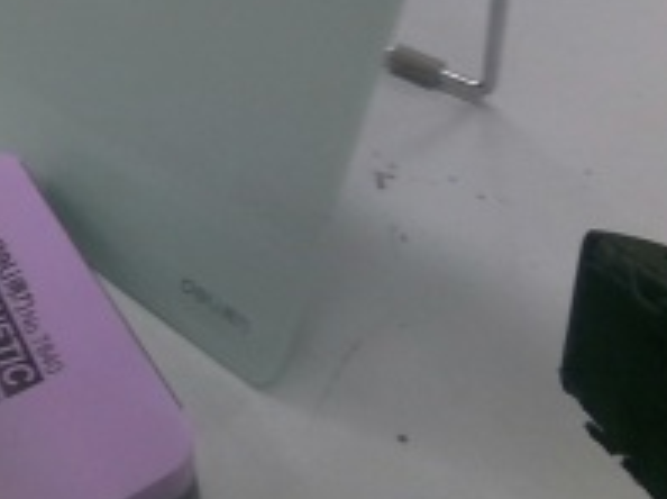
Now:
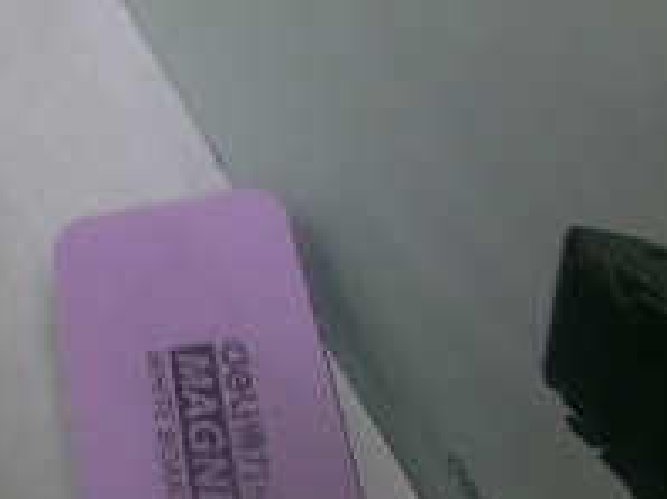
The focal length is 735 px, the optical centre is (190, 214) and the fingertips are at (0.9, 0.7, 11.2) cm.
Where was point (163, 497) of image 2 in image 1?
out of view
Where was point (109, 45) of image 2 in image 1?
out of view
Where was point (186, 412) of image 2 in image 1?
out of view
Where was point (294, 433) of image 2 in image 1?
[48, 274]
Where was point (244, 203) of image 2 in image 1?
out of view
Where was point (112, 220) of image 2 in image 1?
out of view
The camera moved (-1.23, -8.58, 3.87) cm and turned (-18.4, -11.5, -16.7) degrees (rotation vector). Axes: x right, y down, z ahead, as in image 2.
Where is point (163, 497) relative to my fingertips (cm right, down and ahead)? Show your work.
Same point in image 1: out of view, so can't triangulate
Depth by eye ≈ 12.9 cm
Right of the camera = (x - centre x) * depth / focal length = (163 - 190) * 12.9 / 735 = -0.5 cm
Down from the camera = (y - centre y) * depth / focal length = (497 - 214) * 12.9 / 735 = 5.0 cm
From the fingertips = (right, down, depth) - fingertips = (-0.5, 5.0, 12.9) - (0.9, 0.7, 11.2) = (-1.4, 4.3, 1.7) cm
Between the fingers? no
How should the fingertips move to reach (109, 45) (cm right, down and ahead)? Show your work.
Same point in image 1: out of view, so can't triangulate
Depth by eye ≈ 21.4 cm
Right of the camera = (x - centre x) * depth / focal length = (109 - 190) * 21.4 / 735 = -2.4 cm
Down from the camera = (y - centre y) * depth / focal length = (45 - 214) * 21.4 / 735 = -4.9 cm
From the fingertips = (right, down, depth) - fingertips = (-2.4, -4.9, 21.4) - (0.9, 0.7, 11.2) = (-3.3, -5.6, 10.2) cm
Between the fingers? no
